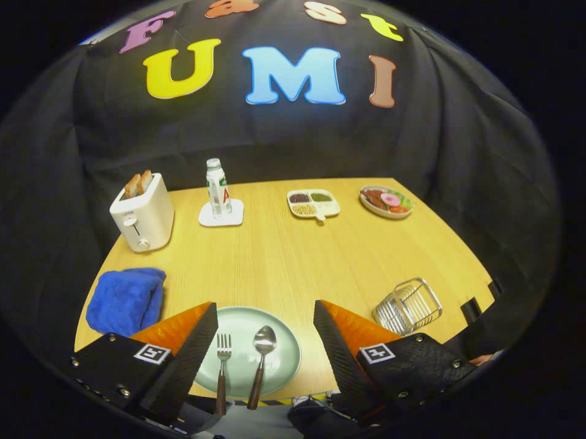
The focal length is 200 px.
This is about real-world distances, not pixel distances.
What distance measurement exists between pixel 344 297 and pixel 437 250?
1.269ft

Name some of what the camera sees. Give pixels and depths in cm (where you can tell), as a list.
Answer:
- wooden table [295,262]: 43.6 cm
- pale green plate [282,359]: 23.3 cm
- bottle [217,188]: 45.1 cm
- crumpled blue cloth [126,300]: 20.9 cm
- divided dish [313,203]: 62.7 cm
- wire cutlery holder [408,306]

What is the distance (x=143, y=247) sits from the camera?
0.360 meters

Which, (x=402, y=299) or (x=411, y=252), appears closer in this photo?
(x=402, y=299)

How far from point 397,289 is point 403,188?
669mm

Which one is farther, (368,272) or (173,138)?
(173,138)

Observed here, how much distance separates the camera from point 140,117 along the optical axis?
0.452 meters

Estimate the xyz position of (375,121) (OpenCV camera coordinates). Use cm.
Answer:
(36.7, -47.8, 68.3)

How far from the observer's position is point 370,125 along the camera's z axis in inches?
27.25

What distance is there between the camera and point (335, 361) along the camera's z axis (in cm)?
8.1

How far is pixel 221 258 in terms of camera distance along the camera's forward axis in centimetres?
41.8

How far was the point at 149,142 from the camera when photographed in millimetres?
528

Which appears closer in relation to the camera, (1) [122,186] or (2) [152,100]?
(2) [152,100]

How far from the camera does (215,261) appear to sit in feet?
1.337

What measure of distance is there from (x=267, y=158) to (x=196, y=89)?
40.5 cm

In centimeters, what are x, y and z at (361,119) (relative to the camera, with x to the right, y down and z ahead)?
(29.4, -46.4, 67.0)

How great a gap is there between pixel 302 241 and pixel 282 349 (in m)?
0.307

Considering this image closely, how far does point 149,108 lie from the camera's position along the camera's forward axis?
17.49 inches
